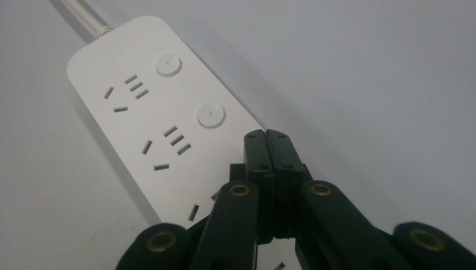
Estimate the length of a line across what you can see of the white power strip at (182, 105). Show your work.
True span: about 6.6 cm
Endpoints: (116, 151), (219, 81)
Span in the image = sqrt((219 - 116)^2 + (151 - 81)^2) = 125 px
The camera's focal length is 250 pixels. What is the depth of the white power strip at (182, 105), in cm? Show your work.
Depth = focal length * true span / span in the image = 250 * 6.6 / 125 = 13.2 cm
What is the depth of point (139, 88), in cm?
13.8
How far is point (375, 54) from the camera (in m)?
0.182
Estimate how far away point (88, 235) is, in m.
0.140
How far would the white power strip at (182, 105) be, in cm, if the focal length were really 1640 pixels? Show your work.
Depth = focal length * true span / span in the image = 1640 * 6.6 / 125 = 86.6 cm
